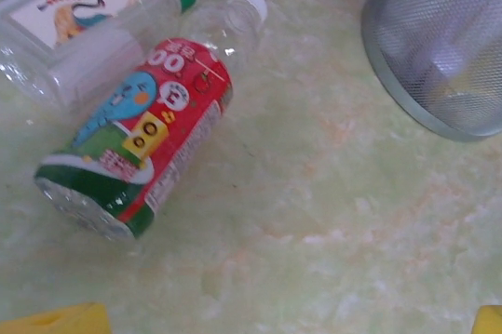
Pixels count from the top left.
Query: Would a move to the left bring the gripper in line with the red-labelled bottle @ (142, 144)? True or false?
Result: true
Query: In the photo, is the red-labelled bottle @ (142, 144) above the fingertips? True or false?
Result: true
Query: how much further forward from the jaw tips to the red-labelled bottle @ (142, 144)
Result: about 105 mm
